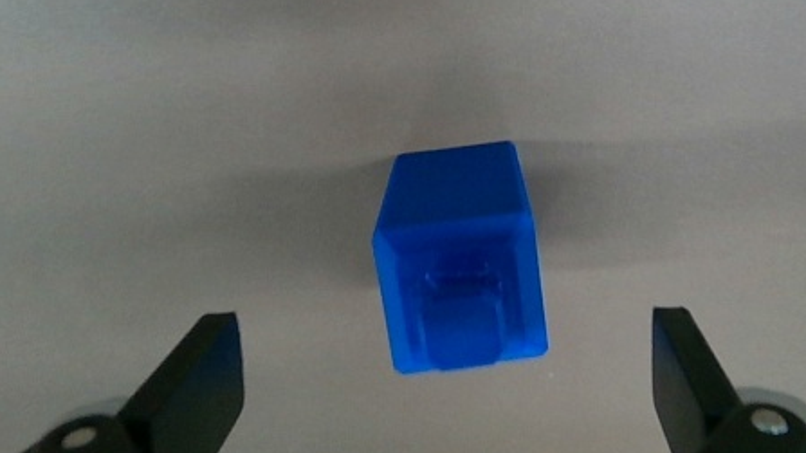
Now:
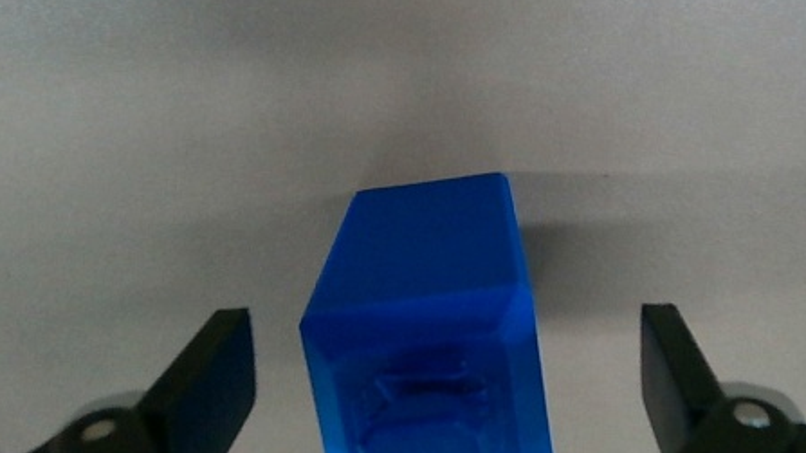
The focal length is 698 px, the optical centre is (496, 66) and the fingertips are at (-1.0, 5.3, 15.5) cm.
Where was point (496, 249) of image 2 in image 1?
[507, 193]
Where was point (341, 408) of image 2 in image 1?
[401, 292]
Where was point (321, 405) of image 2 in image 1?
[386, 291]
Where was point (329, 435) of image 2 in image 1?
[390, 311]
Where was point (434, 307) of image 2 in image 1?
[465, 226]
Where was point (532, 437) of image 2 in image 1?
[533, 318]
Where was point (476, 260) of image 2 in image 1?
[493, 199]
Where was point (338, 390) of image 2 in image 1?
[399, 281]
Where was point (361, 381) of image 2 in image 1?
[415, 275]
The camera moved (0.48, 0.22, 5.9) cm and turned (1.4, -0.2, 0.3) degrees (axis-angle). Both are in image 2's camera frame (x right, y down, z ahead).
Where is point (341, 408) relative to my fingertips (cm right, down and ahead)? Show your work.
Same point in image 1: (401, 292)
Lens distortion: small
With the camera's turn undone = (401, 292) rotated by (-1.4, 0.2, -0.3) degrees = (404, 311)
Shift in y = 311 - 408 = -97 px
Pixels from centre = 311 - 66 = 245 px
Depth = (focal length * move down - pixels from centre * move ahead) / shift = (698 * 0.22 - 245 * 5.9) / (-97) = (153.56 - 1445.5) / (-97) = -1291.94 / (-97) = 13.3 cm
Right of the camera = (x - centre x) * depth / focal length = (341 - 496) * 13.3 / 698 = -3.0 cm
Down from the camera = (y - centre y) * depth / focal length = (408 - 66) * 13.3 / 698 = 6.5 cm
From the fingertips = (right, down, depth) - fingertips = (-3.0, 6.5, 13.3) - (-1.0, 5.3, 15.5) = (-2.0, 1.2, -2.2) cm
Is that point where the fingertips would close? maybe
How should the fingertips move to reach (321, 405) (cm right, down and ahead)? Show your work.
Same point in image 1: (386, 291)
Lens distortion: small
With the camera's turn undone = (386, 291) rotated by (-1.4, 0.2, -0.3) degrees = (389, 310)
Shift in y = 310 - 405 = -95 px
Pixels from centre = 310 - 66 = 244 px
Depth = (focal length * move down - pixels from centre * move ahead) / shift = (698 * 0.22 - 244 * 5.9) / (-95) = (153.56 - 1439.6) / (-95) = -1286.04 / (-95) = 13.5 cm
Right of the camera = (x - centre x) * depth / focal length = (321 - 496) * 13.5 / 698 = -3.4 cm
Down from the camera = (y - centre y) * depth / focal length = (405 - 66) * 13.5 / 698 = 6.6 cm
From the fingertips = (right, down, depth) - fingertips = (-3.4, 6.6, 13.5) - (-1.0, 5.3, 15.5) = (-2.4, 1.3, -2.0) cm
Is that point where the fingertips would close? maybe
